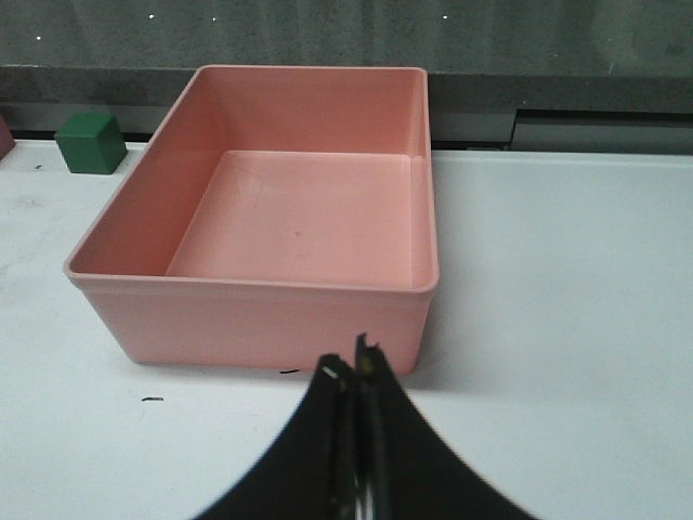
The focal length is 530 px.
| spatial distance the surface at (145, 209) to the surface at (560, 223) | 39 cm. |
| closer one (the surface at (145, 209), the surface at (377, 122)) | The surface at (145, 209). |
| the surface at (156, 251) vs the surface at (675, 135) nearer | The surface at (156, 251). |
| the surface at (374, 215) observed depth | 54 cm. |
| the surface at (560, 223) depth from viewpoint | 53 cm. |
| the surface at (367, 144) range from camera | 61 cm. |
